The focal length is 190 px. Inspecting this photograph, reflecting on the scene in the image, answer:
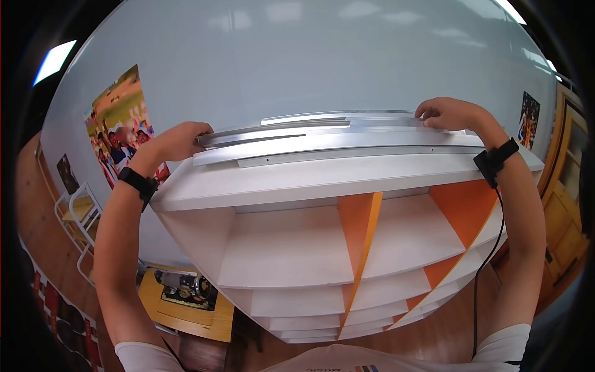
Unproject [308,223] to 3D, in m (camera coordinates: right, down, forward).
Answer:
(0.014, 0.113, 0.646)

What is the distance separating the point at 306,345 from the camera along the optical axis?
116.6 cm

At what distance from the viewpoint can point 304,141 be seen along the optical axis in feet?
1.032

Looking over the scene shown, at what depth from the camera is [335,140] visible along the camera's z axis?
31.3 centimetres

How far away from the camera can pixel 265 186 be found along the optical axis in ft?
0.897

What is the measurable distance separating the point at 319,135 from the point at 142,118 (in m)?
0.612

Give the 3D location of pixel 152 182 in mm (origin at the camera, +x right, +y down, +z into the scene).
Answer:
(-252, -13, 242)

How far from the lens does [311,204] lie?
683mm

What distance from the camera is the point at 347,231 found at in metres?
0.569

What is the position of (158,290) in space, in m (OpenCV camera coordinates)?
(-0.950, 0.646, 0.825)

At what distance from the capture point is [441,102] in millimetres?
262

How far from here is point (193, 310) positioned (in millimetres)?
764

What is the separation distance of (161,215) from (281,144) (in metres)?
0.274

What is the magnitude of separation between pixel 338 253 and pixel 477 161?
1.521 ft

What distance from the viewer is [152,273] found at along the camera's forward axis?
3.028ft
